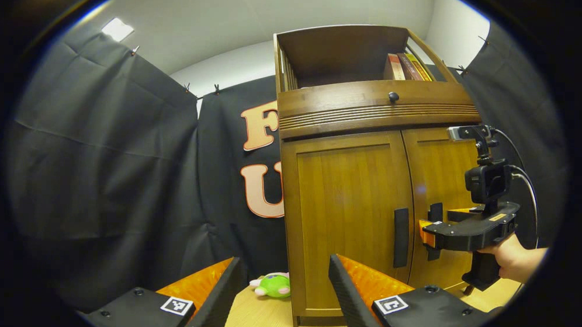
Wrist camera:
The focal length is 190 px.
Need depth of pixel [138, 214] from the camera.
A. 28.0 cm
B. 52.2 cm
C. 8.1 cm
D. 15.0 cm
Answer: B. 52.2 cm
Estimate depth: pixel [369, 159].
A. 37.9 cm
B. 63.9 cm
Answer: A. 37.9 cm
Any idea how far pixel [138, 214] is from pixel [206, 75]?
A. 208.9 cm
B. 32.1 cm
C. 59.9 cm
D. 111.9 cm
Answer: A. 208.9 cm
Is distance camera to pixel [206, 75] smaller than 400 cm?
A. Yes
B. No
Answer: A. Yes
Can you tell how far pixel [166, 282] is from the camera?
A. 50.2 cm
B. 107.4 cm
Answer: A. 50.2 cm
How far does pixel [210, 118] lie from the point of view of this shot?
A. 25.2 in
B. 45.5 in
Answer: B. 45.5 in
